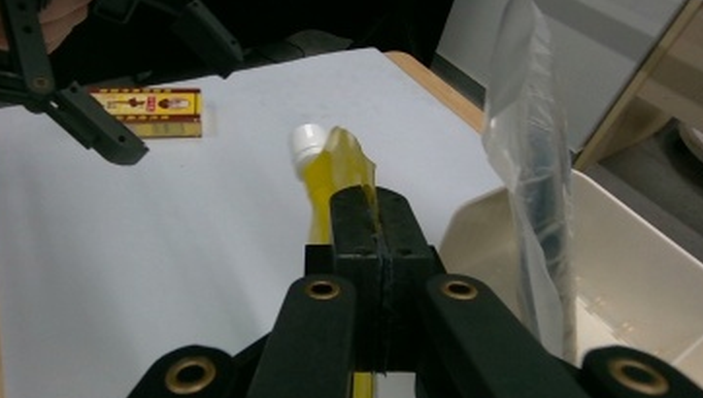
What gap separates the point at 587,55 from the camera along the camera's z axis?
132.9 centimetres

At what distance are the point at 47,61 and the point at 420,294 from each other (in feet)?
0.605

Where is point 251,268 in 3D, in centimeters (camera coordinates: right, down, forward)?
(-8.2, 5.7, 34.1)

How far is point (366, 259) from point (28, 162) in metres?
0.432

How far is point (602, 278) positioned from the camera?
349 mm

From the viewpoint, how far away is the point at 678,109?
1.227 m

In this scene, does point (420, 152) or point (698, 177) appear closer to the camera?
point (420, 152)

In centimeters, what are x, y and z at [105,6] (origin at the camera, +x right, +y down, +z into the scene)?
(-12.7, -9.9, 20.8)

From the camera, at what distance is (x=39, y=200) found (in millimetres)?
351

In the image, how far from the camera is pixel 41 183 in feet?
1.195

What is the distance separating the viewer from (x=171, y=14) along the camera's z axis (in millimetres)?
234

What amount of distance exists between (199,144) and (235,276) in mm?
170

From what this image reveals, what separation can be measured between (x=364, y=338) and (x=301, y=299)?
2.0 centimetres

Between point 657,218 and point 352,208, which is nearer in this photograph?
point 352,208

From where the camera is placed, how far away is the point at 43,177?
0.369 metres

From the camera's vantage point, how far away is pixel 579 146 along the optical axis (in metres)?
1.466

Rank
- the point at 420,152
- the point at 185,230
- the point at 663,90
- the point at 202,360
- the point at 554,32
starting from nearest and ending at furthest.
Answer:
1. the point at 202,360
2. the point at 185,230
3. the point at 420,152
4. the point at 663,90
5. the point at 554,32

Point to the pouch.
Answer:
(334, 169)
